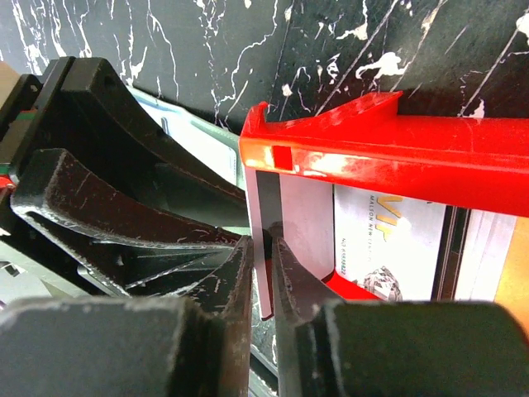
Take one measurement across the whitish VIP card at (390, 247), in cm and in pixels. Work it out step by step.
True span ≈ 5.2 cm
Opposite edges: (335, 237), (437, 256)
Apparent span = √((437 - 335)² + (256 - 237)²) = 104 px
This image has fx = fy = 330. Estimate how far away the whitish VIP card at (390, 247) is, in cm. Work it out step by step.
Distance from the camera = focal length × true span / apparent span = 330 × 5.2 / 104 = 16.5 cm
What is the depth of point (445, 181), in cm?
7.1
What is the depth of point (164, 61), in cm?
23.1
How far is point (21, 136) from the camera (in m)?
0.104
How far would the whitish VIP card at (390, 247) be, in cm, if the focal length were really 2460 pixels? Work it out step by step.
Distance from the camera = focal length × true span / apparent span = 2460 × 5.2 / 104 = 123.0 cm
